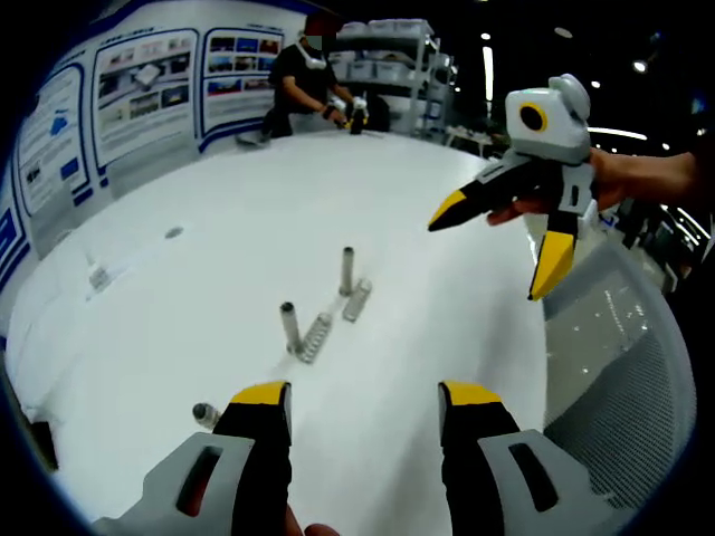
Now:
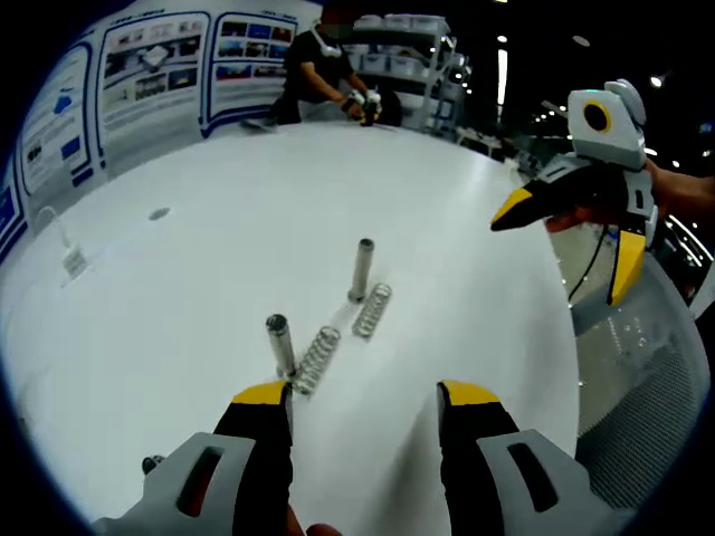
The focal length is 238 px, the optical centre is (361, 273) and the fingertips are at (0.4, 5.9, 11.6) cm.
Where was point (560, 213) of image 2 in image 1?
[498, 209]
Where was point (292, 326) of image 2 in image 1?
[297, 311]
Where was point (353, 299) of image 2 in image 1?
[342, 293]
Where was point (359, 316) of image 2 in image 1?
[346, 306]
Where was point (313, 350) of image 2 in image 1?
[313, 331]
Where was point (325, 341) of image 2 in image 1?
[321, 324]
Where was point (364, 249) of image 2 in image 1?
[348, 255]
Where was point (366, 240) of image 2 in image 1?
[349, 248]
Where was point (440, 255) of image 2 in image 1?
[416, 253]
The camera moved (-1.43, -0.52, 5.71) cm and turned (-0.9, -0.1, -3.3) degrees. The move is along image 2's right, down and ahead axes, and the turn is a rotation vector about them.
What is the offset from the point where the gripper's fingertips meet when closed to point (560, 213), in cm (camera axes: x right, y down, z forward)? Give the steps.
Match in image 1: (498, 209)
Lens distortion: too large to triangulate
Estimated depth ≈ 15.2 cm
Right of the camera ≈ 17.8 cm
Down from the camera ≈ -5.3 cm
From the fingertips = (right, down, depth) - fingertips = (17.8, -5.3, 15.2) - (0.4, 5.9, 11.6) = (17.4, -11.2, 3.6) cm
Would closing now pinch that exact spot? no
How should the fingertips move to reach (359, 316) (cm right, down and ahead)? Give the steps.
Match in image 1: (346, 306)
Lens distortion: small
With the camera's turn undone = (346, 306) rotated by (0.9, 0.1, 3.3) degrees = (345, 301)
Parallax in y = 301 - 316 = -15 px
Pixels from centre = 301 - 273 = 28 px
Depth = (focal length · move down - pixels from centre · move ahead) / parallax = (238 · (-0.52) - 28 · 5.71) / (-15) = (-123.76 - 159.88) / (-15) = -283.64 / (-15) = 18.9 cm
Right of the camera = (x - centre x) · depth / focal length = (359 - 361) · 18.9 / 238 = -0.2 cm
Down from the camera = (y - centre y) · depth / focal length = (316 - 273) · 18.9 / 238 = 3.4 cm
From the fingertips = (right, down, depth) - fingertips = (-0.2, 3.4, 18.9) - (0.4, 5.9, 11.6) = (-0.6, -2.5, 7.3) cm
Would closing now pinch that exact spot? no
